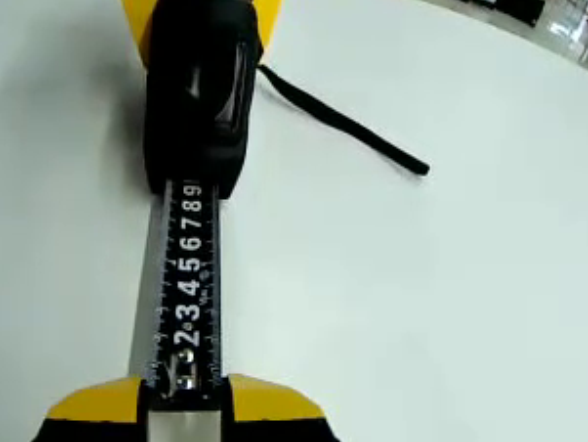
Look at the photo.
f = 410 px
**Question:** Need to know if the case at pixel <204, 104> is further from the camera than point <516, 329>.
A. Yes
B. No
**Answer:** B. No

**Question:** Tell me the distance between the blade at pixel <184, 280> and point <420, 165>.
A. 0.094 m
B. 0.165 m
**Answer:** B. 0.165 m

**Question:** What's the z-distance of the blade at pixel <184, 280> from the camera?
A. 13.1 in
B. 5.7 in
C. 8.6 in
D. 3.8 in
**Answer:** B. 5.7 in

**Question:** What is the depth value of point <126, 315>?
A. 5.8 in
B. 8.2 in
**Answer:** A. 5.8 in

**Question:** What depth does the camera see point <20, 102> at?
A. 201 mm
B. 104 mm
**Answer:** A. 201 mm

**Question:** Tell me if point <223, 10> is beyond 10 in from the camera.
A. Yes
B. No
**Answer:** B. No

